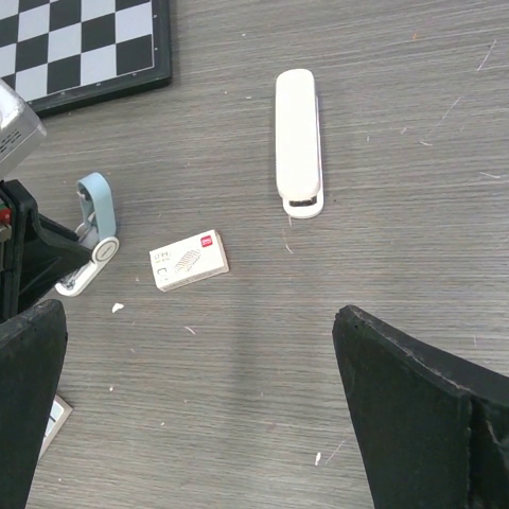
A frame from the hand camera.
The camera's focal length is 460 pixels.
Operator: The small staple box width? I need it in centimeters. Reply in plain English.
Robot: Side to side, the width of the small staple box is about 3.2 cm.
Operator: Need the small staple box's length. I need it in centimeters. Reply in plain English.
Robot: The longest measurement of the small staple box is around 5.5 cm.
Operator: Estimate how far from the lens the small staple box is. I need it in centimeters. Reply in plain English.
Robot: In this image, the depth of the small staple box is roughly 34.1 cm.
